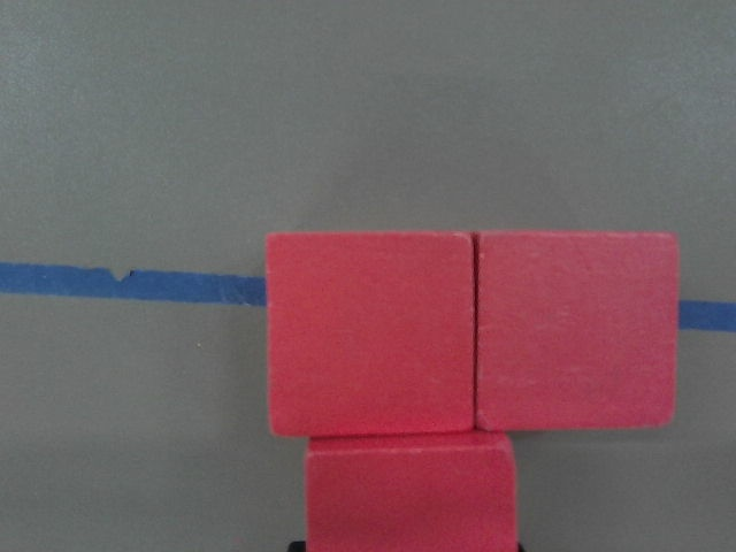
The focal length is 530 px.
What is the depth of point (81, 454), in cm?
17.7
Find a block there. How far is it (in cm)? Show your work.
Position in the image: (579, 305)
Edge pixels: (478, 330), (675, 332)
Size in the image = √((675 − 478)² + (332 − 330)²) = 197 px
Physical size ≈ 5.1 cm
Distance = focal length × physical size ÷ size in the image = 530 × 5.1 ÷ 197 = 13.7 cm
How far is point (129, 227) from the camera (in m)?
0.175
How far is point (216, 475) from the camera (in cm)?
18.0
